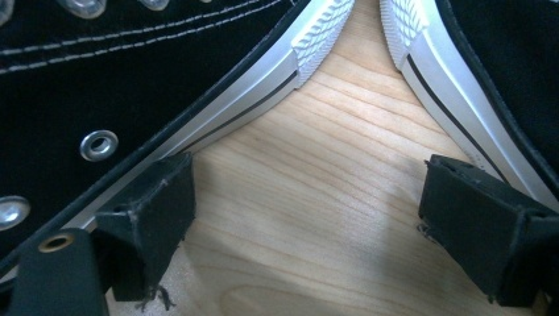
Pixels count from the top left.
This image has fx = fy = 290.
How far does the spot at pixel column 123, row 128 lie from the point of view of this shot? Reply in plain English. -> 3 inches, roughly.
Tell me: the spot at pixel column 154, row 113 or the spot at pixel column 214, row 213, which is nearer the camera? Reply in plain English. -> The spot at pixel column 154, row 113, I think.
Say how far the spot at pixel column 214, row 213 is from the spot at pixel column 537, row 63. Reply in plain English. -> Approximately 4 inches.
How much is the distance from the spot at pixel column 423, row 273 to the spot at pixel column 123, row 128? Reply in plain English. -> Somewhere around 4 inches.
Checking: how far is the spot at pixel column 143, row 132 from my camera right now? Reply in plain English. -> The camera is 3 inches from the spot at pixel column 143, row 132.
